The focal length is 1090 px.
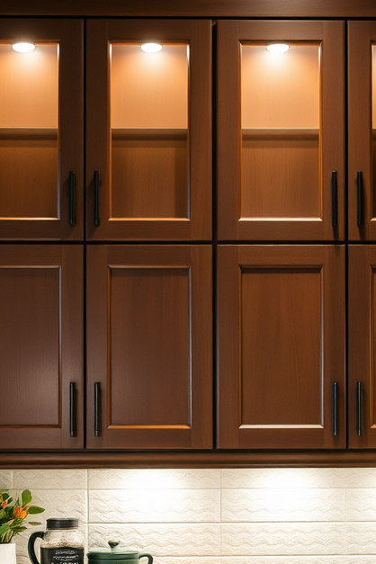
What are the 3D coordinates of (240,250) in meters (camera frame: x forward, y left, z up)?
(3.47, -0.17, 0.10)

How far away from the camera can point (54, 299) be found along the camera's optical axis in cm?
350

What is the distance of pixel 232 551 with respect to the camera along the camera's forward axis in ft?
11.9

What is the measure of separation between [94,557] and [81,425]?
43 cm

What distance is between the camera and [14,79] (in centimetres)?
361

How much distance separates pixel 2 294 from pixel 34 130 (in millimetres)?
533

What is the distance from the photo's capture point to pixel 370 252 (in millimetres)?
3452

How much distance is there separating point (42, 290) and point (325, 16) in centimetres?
125

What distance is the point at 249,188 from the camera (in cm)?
352

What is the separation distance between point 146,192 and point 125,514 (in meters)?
1.08

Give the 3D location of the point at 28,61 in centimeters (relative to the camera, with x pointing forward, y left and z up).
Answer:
(362, 50, 69)

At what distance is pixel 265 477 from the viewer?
3.66 m

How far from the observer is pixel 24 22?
3.60 metres

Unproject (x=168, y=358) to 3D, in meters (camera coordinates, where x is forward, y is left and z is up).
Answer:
(3.46, 0.06, -0.24)

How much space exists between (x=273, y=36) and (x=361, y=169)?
0.51m

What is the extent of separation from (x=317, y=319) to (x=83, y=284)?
75cm

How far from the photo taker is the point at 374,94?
140 inches

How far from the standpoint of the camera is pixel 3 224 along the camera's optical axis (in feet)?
11.6
